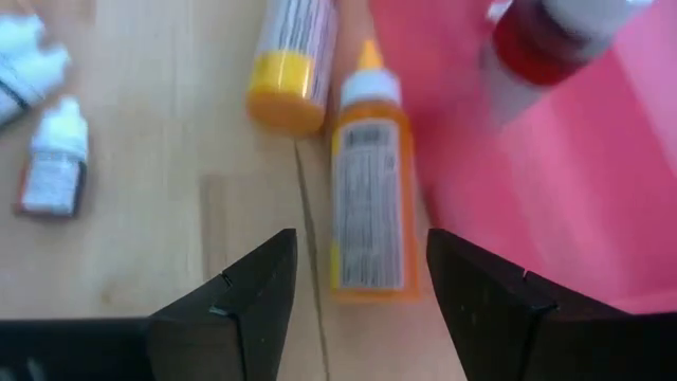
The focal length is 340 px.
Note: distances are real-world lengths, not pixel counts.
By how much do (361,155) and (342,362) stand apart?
3.27 inches

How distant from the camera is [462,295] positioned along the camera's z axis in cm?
8.4

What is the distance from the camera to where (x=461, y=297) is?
0.084 m

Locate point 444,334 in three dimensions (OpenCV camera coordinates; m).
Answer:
(0.047, 0.063, 0.149)

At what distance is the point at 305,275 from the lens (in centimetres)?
14.5

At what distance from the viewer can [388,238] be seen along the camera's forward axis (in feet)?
0.399

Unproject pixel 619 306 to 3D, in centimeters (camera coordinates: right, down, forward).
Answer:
(14.0, 5.8, 16.9)

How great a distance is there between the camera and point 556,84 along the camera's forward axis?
0.123 m

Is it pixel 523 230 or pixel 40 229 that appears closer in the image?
pixel 40 229

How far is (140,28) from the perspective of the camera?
0.166 metres

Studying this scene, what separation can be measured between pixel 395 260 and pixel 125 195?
112 millimetres

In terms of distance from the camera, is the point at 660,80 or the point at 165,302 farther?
the point at 660,80

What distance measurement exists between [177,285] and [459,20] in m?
0.211

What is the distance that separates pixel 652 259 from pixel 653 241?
0.011 metres

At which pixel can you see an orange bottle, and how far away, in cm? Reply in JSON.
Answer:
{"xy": [369, 191], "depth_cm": 12.7}

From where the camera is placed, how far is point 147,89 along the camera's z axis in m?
0.158

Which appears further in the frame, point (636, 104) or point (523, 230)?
point (636, 104)

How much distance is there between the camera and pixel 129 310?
5.07 inches
